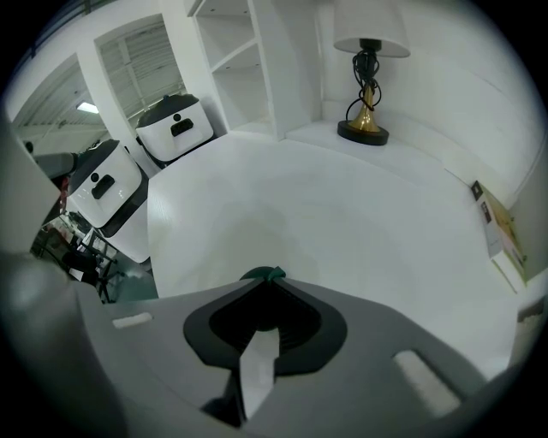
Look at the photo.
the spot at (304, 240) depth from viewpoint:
5.2 inches
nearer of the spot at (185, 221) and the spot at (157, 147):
The spot at (185, 221)
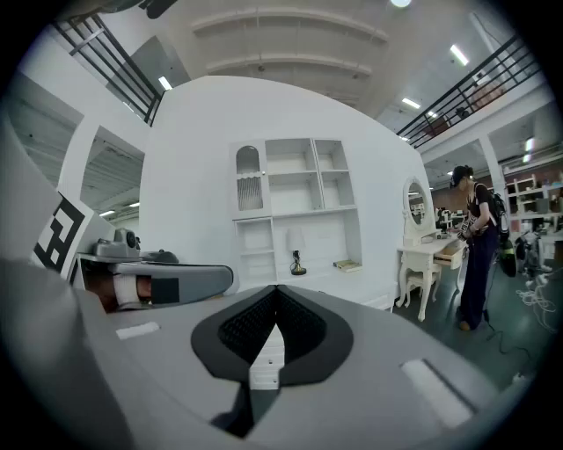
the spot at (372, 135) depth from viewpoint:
51.0 inches
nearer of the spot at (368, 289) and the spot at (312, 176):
The spot at (368, 289)
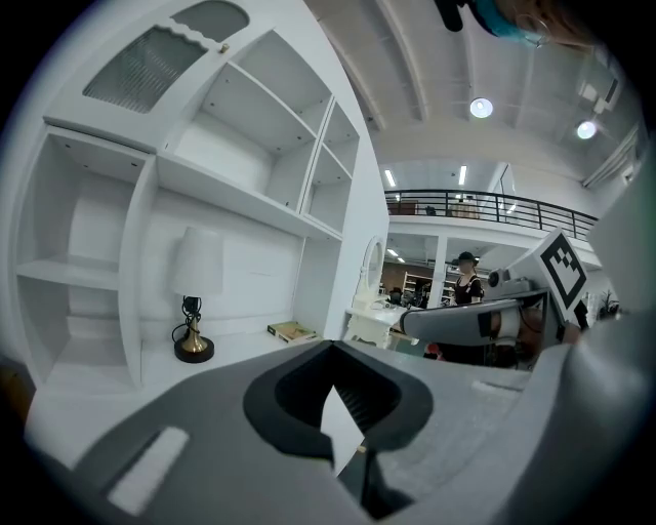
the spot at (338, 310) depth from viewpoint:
51.6 inches
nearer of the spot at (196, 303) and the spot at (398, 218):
The spot at (196, 303)
